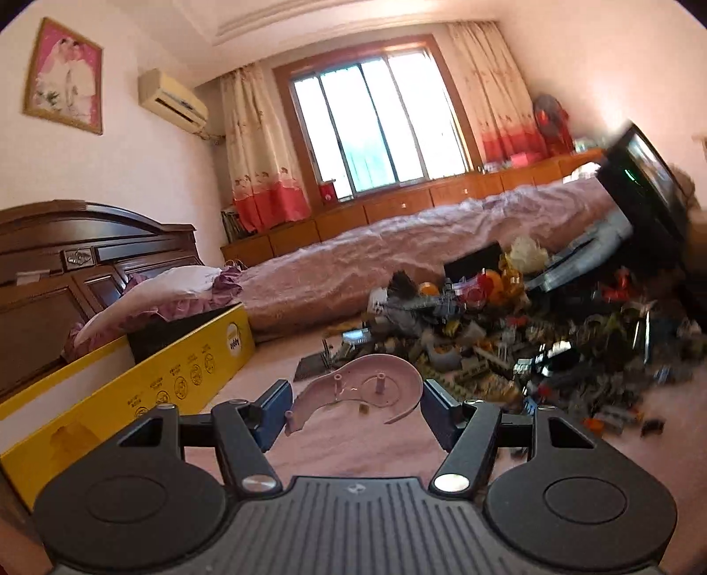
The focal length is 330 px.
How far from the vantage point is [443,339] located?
0.343m

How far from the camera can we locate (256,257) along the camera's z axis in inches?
99.58

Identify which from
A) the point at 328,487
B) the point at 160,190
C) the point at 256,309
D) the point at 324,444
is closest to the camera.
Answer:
the point at 328,487

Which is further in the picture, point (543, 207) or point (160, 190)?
point (160, 190)

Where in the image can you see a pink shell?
[360, 389]

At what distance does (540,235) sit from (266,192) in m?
2.465

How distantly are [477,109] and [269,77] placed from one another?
2041 mm

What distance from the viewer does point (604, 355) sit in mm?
209

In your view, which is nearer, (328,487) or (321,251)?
(328,487)

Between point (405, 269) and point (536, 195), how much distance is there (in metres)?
0.487

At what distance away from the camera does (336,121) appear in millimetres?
2759

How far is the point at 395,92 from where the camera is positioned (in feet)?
8.727

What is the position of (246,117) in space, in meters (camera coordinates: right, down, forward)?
(-1.017, -1.734, 2.517)

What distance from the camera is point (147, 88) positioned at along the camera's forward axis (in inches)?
58.51

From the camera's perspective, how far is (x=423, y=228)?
0.731 m

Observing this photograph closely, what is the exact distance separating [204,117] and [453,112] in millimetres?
2260

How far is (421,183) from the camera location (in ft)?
8.715

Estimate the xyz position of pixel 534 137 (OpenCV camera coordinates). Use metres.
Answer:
(1.630, -1.567, 2.404)
